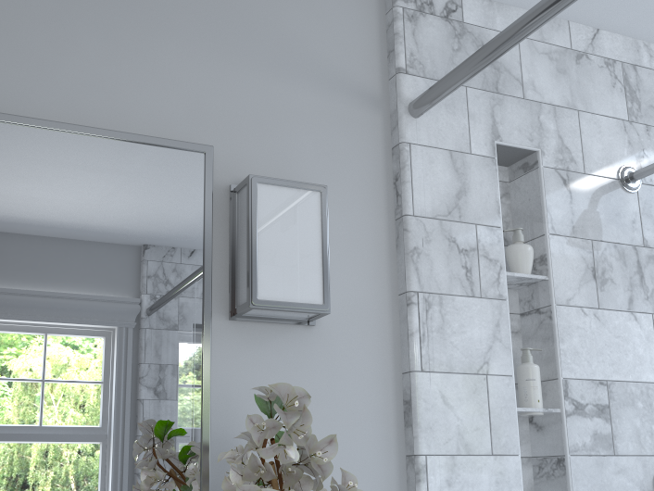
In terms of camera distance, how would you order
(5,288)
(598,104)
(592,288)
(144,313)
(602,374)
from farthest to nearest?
(598,104), (592,288), (602,374), (144,313), (5,288)

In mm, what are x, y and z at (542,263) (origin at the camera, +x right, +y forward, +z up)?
(1309, 5071, -112)

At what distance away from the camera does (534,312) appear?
4.97m

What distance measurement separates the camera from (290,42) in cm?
175

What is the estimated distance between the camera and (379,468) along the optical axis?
1577 mm

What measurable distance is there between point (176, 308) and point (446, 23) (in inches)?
36.7

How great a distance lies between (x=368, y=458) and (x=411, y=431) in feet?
0.33

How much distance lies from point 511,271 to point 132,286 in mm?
3998

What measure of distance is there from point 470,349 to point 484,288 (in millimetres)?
415

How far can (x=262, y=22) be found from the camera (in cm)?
173

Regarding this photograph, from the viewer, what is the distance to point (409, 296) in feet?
5.46

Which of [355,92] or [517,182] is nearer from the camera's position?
[355,92]

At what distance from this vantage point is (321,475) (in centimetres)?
114

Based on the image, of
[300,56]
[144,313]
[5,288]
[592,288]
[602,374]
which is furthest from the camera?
[592,288]

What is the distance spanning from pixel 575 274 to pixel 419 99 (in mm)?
3463

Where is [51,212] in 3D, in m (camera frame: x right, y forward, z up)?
(-0.48, 1.40, 0.06)

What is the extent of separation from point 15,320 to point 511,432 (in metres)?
3.66

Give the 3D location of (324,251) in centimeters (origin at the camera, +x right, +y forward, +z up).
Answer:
(0, 154, -1)

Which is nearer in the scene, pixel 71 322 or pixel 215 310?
pixel 71 322

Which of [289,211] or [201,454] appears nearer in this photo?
[201,454]

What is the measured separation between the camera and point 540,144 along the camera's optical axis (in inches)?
214

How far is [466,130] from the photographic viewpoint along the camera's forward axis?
5700 millimetres

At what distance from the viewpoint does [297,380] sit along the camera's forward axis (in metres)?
1.55
